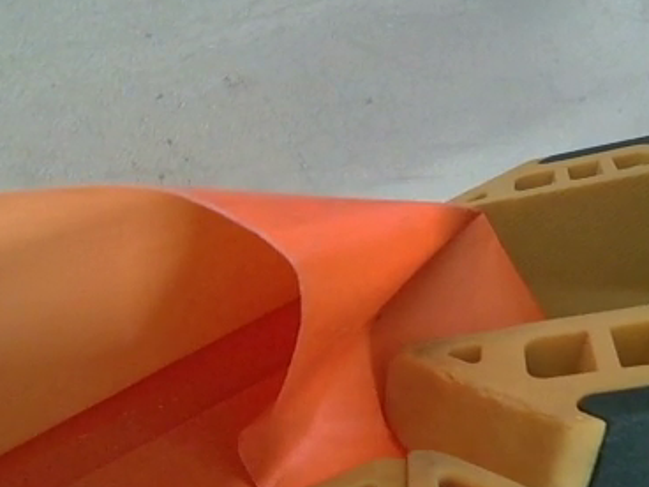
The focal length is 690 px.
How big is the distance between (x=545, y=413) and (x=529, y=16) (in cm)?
29.1

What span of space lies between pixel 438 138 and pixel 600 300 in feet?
0.531

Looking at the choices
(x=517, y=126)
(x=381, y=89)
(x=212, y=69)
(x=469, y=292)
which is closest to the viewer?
(x=469, y=292)

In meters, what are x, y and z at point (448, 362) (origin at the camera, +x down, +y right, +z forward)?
(0.018, 0.019, 0.105)

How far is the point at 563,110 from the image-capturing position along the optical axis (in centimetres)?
33.5

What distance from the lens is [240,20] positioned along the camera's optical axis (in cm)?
27.3

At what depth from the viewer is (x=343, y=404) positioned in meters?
0.117

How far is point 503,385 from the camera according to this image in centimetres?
9.5

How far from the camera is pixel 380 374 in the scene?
118 millimetres

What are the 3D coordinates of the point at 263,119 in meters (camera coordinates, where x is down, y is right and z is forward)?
(-0.049, -0.023, 0.272)

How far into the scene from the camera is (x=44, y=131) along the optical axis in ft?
0.793

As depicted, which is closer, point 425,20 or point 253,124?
point 253,124

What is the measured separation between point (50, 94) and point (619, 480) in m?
0.221

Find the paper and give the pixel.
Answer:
(283, 327)

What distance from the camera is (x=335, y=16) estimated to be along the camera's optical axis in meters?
0.290

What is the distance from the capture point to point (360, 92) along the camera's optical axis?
29.1 centimetres

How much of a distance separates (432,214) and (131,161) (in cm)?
16.4

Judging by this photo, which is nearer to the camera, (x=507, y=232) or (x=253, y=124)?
(x=507, y=232)
